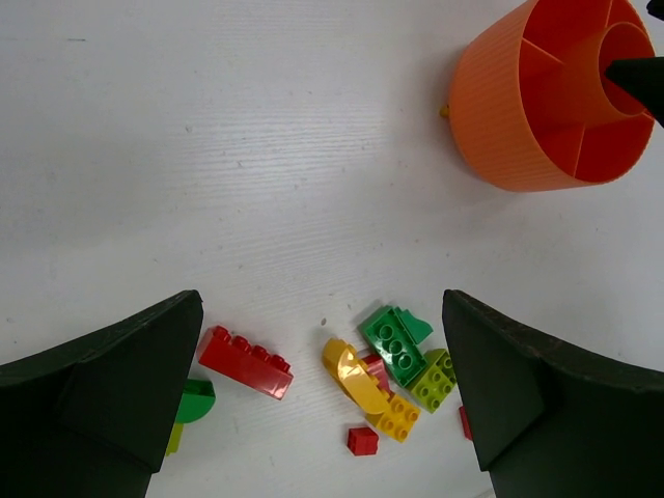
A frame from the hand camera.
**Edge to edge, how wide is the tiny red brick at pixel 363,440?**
Probably around 2.4 cm.

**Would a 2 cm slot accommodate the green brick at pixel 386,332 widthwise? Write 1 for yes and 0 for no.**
0

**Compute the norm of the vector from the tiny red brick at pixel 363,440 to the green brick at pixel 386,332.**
Straight line: 8.7 cm.

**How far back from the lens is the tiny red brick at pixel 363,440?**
Estimated at 32.3 cm.

